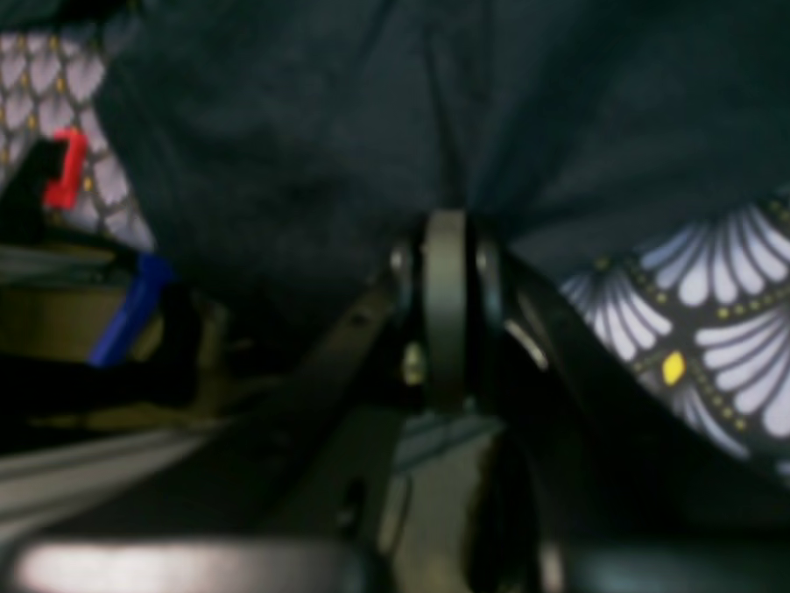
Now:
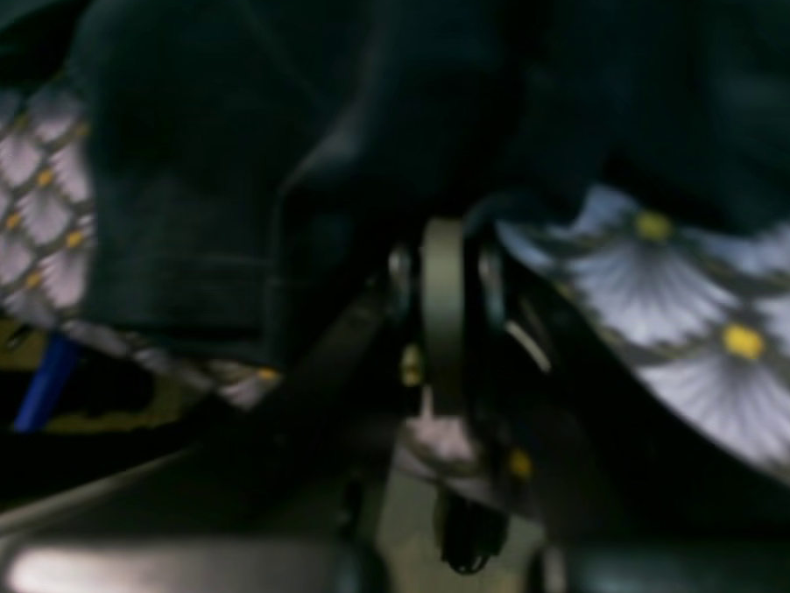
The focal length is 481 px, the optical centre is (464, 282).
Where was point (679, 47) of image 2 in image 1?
out of view
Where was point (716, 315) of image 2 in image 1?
out of view
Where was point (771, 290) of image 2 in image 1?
out of view
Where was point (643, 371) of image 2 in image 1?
out of view
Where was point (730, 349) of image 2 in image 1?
out of view
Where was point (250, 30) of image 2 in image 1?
out of view
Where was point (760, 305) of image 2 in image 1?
out of view
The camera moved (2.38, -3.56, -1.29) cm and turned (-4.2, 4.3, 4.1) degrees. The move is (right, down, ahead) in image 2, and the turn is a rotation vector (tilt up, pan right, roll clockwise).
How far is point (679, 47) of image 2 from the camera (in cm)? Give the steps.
Same point in image 1: out of view, so can't triangulate
Estimated depth ≈ 9.8 cm
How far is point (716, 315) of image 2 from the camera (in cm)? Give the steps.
Same point in image 1: out of view, so can't triangulate
Estimated depth ≈ 10.2 cm
